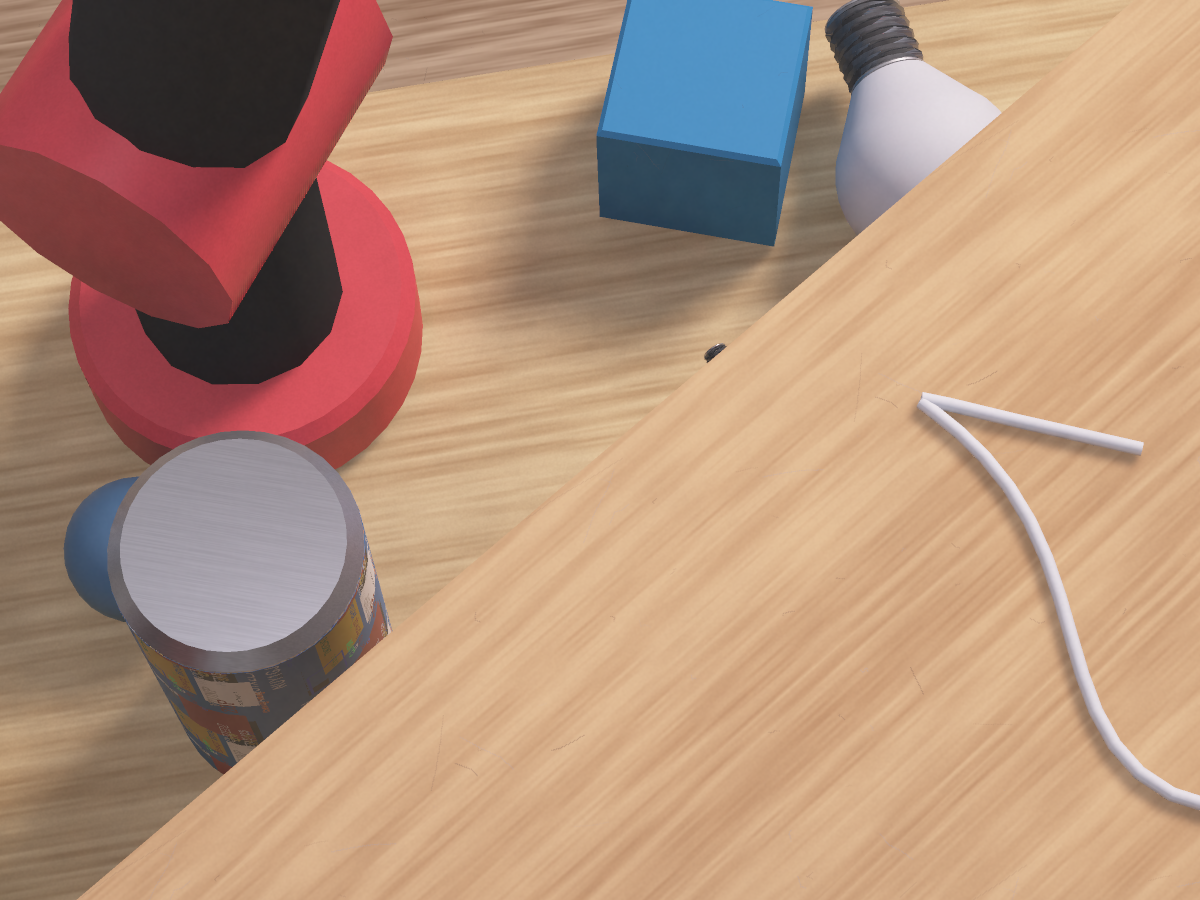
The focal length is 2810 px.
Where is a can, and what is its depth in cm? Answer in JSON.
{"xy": [244, 584], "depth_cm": 71.1}
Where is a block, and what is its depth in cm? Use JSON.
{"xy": [703, 115], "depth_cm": 83.5}
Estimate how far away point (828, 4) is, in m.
1.86
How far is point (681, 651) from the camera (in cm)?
62.4
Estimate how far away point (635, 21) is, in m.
0.85
